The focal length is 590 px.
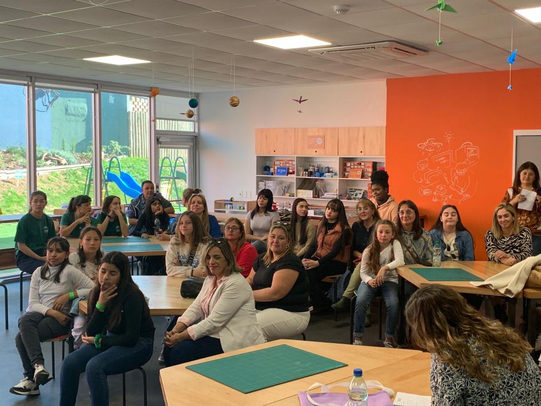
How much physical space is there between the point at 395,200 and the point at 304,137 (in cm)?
208

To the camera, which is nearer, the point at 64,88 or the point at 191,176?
the point at 64,88

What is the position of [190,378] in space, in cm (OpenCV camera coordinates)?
(-37, 81, 271)

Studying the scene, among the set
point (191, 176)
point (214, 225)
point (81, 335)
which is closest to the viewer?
point (81, 335)

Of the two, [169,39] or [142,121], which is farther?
[142,121]

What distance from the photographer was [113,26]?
575cm

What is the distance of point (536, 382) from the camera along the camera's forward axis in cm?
218

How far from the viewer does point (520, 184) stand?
643 centimetres

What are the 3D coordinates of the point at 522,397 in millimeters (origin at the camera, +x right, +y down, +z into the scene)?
(913, 704, 2133)

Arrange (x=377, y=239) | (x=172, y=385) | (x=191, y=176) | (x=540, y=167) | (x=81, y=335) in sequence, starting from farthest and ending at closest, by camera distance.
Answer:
(x=191, y=176) > (x=540, y=167) > (x=377, y=239) > (x=81, y=335) > (x=172, y=385)

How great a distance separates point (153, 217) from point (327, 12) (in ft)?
11.7

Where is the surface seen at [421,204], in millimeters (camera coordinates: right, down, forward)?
(2405, 27, 9391)

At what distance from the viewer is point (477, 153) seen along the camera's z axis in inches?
348

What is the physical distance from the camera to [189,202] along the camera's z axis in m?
6.47

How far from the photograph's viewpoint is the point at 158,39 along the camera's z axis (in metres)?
6.41

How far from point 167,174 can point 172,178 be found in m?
0.15

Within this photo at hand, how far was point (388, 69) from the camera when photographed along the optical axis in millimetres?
8453

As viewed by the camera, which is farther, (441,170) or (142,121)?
(142,121)

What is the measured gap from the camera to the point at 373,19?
5.30 m

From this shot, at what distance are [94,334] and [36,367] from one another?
940 mm

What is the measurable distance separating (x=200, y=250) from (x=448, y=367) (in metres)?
3.32

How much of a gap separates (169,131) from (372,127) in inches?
166

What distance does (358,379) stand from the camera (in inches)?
95.1
